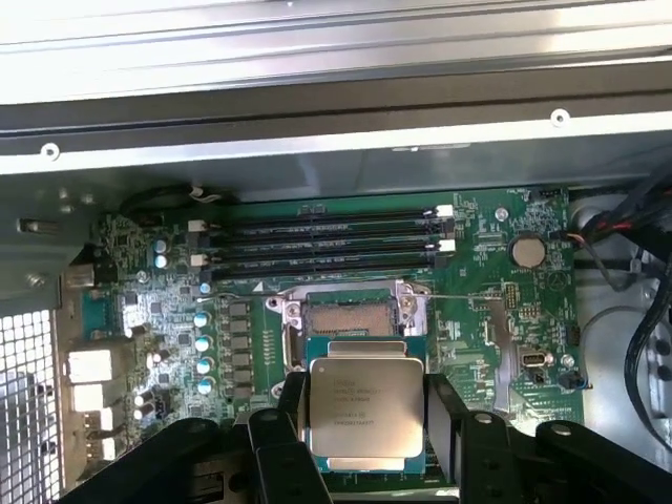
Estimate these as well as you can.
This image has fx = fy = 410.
- Between point (495, 258) and point (410, 354), which is further from where the shot was taken?
- Point (495, 258).
- Judging by depth only, is point (265, 266) nearer to the viewer than point (399, 411)? Answer yes or no.
- No.
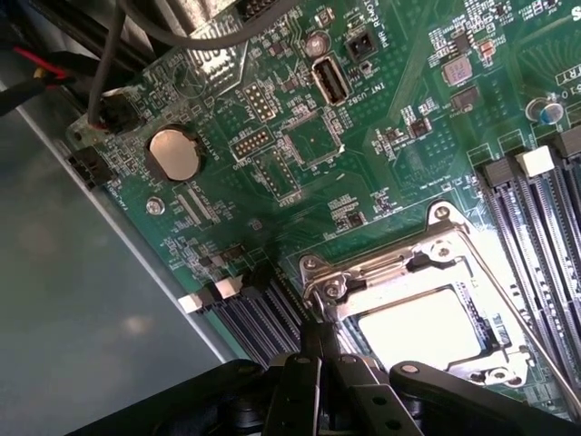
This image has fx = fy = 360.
- Between point (467, 108) and point (398, 361), which is further from where the shot was taken?
- Point (398, 361).
- Judging by depth only, is point (337, 146) nearer to the viewer than point (337, 268)? Answer yes or no.
- Yes.
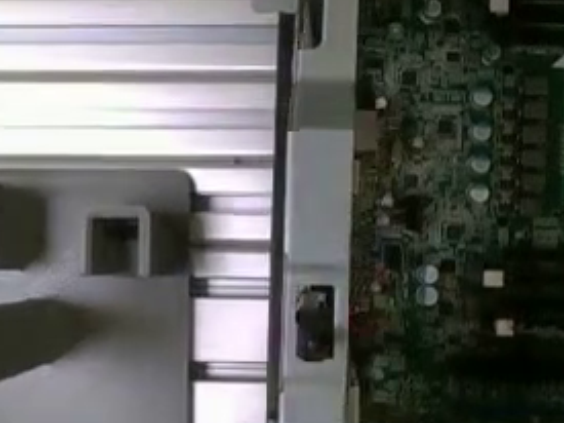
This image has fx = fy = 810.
- Between point (292, 228) and point (450, 25), which is further from where the shot was taken?
- Point (450, 25).
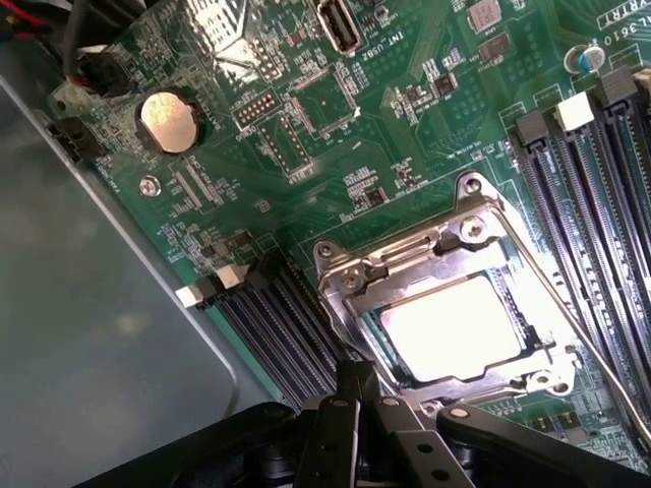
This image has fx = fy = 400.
- Between point (465, 97) and point (181, 194), which is further from where the shot was taken?
- Point (181, 194).
